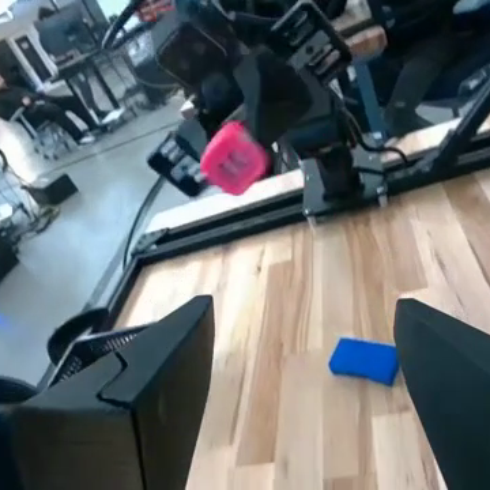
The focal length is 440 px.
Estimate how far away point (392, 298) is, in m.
0.48
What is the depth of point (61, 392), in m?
0.06
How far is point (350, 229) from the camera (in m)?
0.61
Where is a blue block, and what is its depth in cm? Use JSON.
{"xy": [364, 360], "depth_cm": 41.0}
